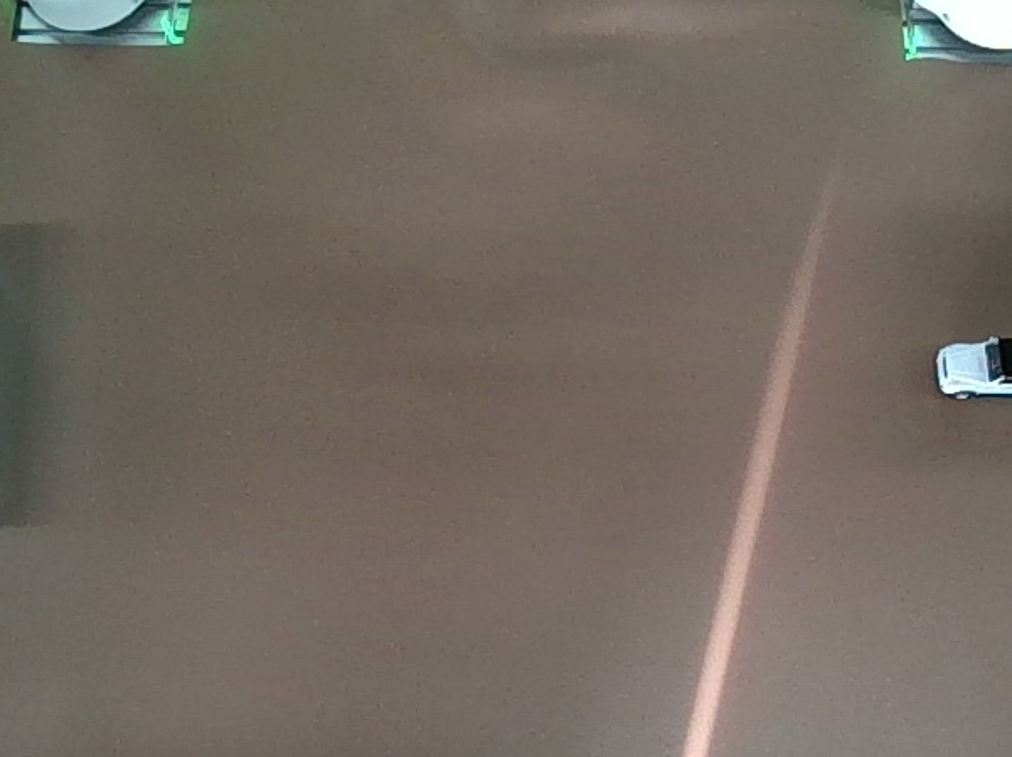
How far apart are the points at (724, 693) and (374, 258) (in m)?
0.567
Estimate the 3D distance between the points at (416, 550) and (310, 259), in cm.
33.7
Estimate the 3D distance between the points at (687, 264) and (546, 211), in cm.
16.2
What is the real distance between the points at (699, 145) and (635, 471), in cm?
38.0
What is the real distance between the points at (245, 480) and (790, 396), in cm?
55.2
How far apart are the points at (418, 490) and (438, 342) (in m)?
0.158
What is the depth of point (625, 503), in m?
1.080
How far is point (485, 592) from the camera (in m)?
1.050
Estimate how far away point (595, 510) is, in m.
1.072
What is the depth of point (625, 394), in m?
1.113
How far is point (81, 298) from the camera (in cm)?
114.7
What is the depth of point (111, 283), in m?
1.153
